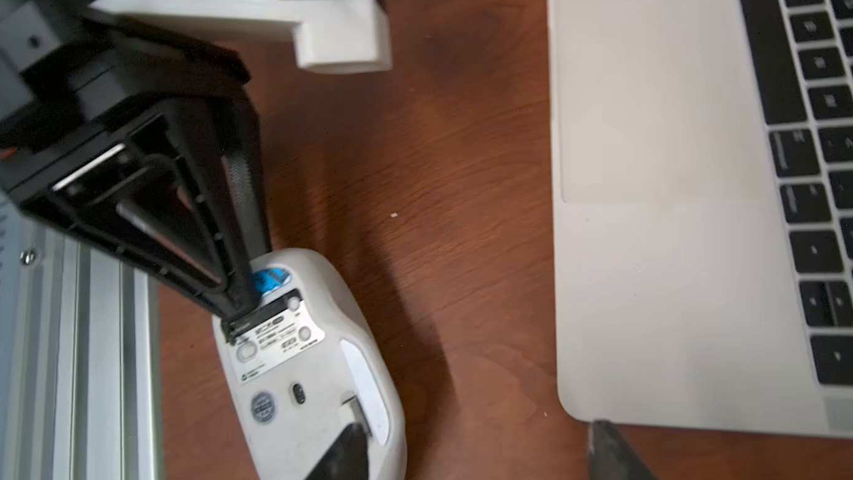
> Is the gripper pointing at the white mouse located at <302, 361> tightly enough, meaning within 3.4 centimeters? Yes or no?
No.
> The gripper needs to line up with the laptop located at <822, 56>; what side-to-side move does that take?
Right 155 millimeters.
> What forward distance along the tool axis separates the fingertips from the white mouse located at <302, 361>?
59 millimeters.
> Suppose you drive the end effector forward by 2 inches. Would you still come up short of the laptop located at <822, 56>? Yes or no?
Yes.
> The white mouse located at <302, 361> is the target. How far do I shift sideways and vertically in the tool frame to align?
Left 72 millimeters and down 34 millimeters.
